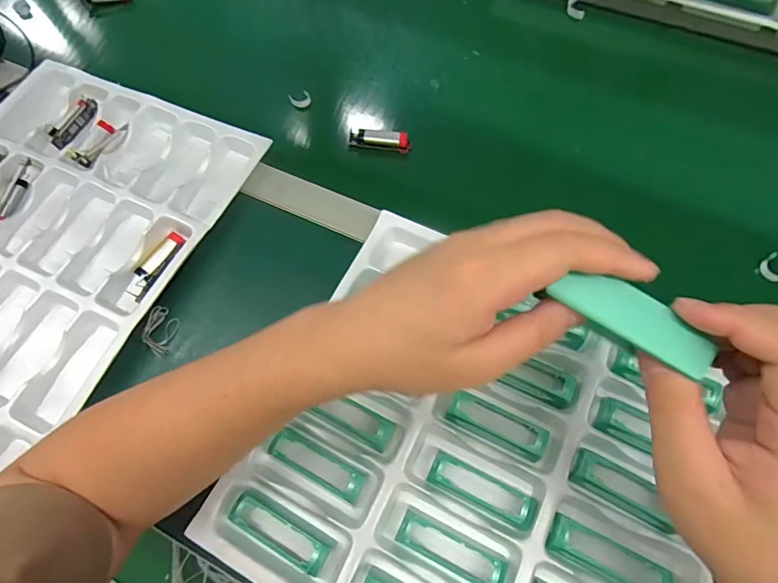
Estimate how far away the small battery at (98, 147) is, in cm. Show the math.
Edge pixels: (82, 167), (127, 123)
True size ≈ 6.7 cm
Size in the image = √((127 - 82)² + (167 - 123)²) = 63 px
Focal length ≈ 460 px
Depth = focal length × true size / size in the image = 460 × 6.7 / 63 = 48.9 cm
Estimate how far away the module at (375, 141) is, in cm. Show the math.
Edge pixels: (348, 135), (410, 144)
True size ≈ 6.8 cm
Size in the image = √((410 - 348)² + (144 - 135)²) = 63 px
Depth = focal length × true size / size in the image = 460 × 6.8 / 63 = 49.7 cm
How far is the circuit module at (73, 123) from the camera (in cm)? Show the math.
Edge pixels: (95, 99), (52, 144)
True size ≈ 6.9 cm
Size in the image = √((95 - 52)² + (144 - 99)²) = 62 px
Depth = focal length × true size / size in the image = 460 × 6.9 / 62 = 51.2 cm
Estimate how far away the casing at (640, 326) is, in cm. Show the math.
Edge pixels: (560, 279), (711, 367)
True size ≈ 8.0 cm
Size in the image = √((711 - 560)² + (367 - 279)²) = 175 px
Depth = focal length × true size / size in the image = 460 × 8.0 / 175 = 21.0 cm
